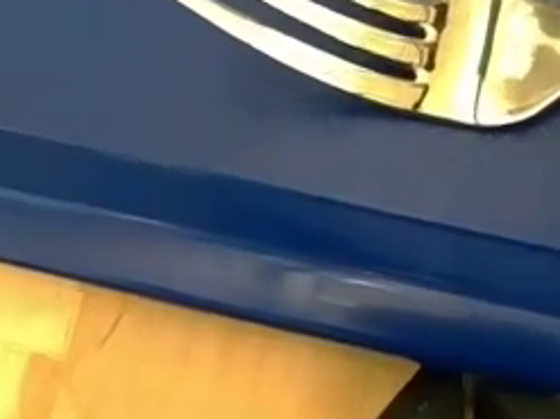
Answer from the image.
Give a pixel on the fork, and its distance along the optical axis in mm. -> x=416, y=26, 122 millimeters
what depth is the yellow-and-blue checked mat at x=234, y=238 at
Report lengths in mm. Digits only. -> No yellow-and-blue checked mat visible.
